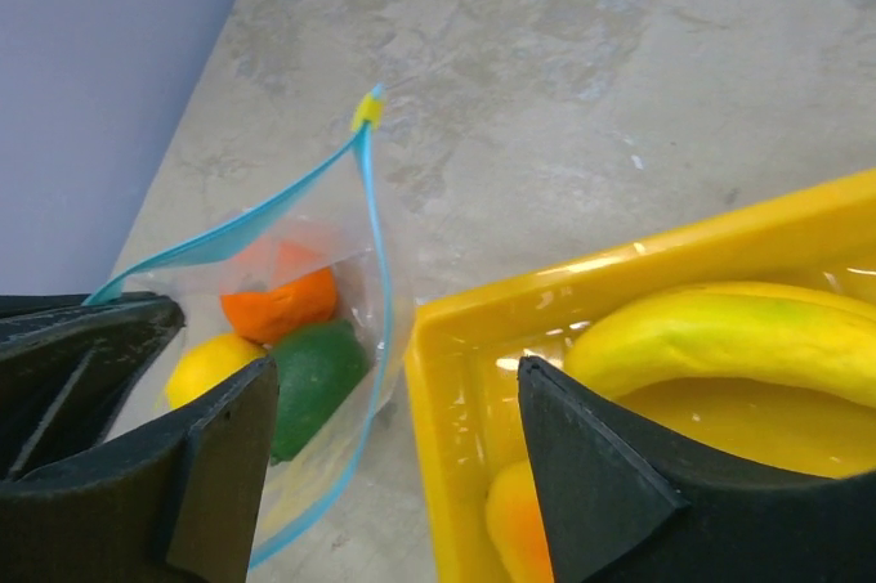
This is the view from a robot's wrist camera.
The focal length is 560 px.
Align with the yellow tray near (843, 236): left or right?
Right
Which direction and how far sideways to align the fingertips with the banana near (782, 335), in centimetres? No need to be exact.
14 centimetres right
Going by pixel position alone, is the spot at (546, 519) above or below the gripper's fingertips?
Below
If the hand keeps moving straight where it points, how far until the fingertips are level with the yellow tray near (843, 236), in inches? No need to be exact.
Approx. 4 inches
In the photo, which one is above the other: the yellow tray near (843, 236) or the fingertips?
The yellow tray near (843, 236)
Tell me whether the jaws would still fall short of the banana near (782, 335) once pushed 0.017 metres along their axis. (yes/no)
Yes
